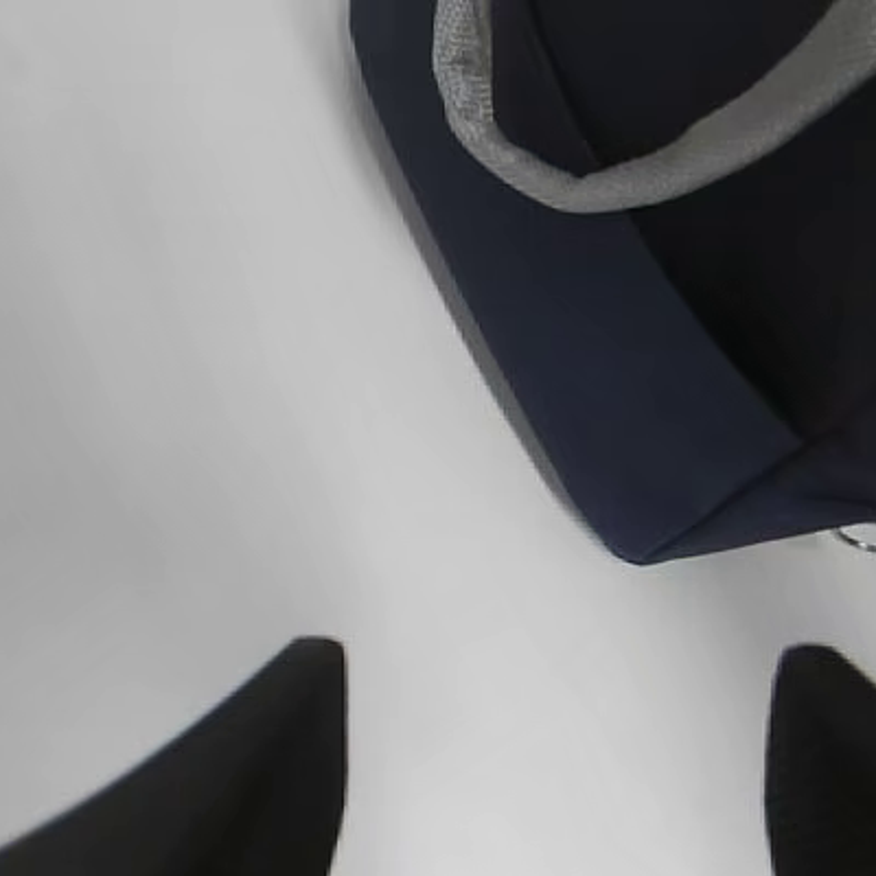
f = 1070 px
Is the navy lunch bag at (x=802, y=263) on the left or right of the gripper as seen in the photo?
Right
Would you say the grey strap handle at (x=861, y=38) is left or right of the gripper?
Right
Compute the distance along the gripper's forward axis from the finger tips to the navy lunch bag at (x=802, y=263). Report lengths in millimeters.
152 millimeters
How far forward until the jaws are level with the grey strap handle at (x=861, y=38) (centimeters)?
12.9 centimeters
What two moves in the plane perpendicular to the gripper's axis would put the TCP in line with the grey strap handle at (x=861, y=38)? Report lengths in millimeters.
Right: 57 millimeters; up: 79 millimeters
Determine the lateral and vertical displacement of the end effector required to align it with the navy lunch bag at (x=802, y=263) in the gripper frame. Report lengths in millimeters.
Right: 55 millimeters; up: 32 millimeters
